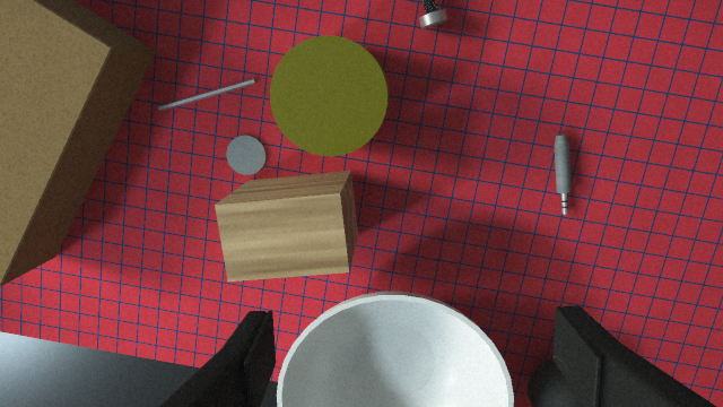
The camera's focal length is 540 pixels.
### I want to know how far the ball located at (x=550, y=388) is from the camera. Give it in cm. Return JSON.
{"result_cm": 31.8}

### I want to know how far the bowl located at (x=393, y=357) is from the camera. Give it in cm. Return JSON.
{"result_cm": 35.2}

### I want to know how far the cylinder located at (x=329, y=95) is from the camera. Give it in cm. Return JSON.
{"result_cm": 26.5}

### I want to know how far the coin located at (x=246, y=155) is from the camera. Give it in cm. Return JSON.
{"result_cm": 32.9}

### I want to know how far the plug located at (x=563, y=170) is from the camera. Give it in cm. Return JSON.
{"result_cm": 31.2}

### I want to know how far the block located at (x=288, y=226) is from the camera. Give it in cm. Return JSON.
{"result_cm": 27.1}

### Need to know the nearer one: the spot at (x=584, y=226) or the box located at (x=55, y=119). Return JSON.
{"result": "box located at (x=55, y=119)"}

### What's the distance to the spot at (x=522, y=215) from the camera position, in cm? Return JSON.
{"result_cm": 32.8}

